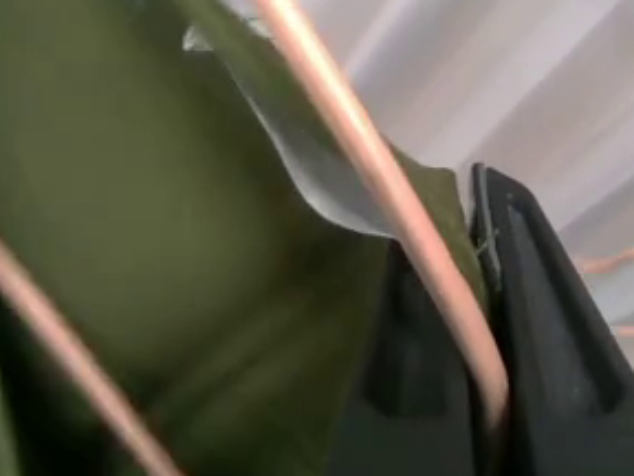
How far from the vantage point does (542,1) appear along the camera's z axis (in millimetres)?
1022

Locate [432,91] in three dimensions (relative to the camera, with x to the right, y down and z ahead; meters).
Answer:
(0.202, -0.255, 1.226)

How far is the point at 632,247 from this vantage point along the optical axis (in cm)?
110.1

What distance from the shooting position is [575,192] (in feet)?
3.698

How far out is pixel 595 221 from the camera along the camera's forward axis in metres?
1.126

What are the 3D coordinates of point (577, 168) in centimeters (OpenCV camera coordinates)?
(41.8, -11.1, 110.7)

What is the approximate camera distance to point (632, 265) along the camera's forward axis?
43.79 inches

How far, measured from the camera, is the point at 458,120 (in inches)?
47.74

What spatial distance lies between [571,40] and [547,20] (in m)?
0.048

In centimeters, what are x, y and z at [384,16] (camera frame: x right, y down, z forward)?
(11.6, -38.1, 121.5)

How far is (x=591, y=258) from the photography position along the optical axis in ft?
3.756

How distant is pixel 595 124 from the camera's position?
1054mm

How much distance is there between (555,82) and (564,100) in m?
0.031

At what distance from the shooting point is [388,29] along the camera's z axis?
4.010 ft
